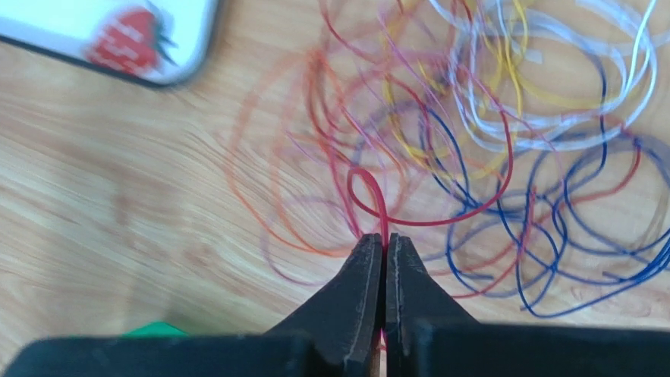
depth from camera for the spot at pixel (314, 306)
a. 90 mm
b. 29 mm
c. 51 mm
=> a
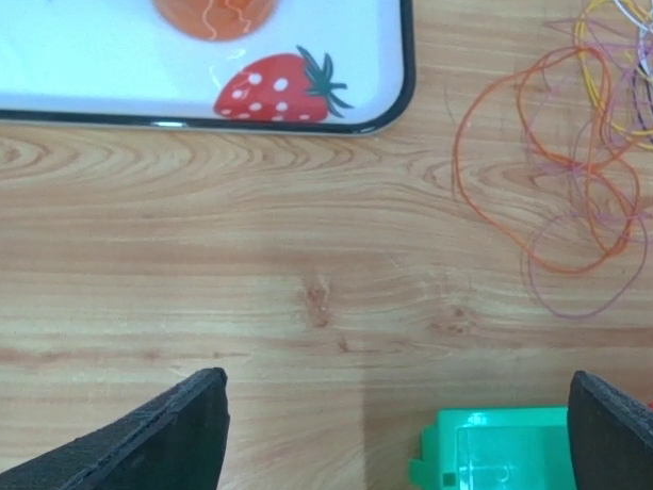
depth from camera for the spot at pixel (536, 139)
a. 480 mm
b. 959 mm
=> a
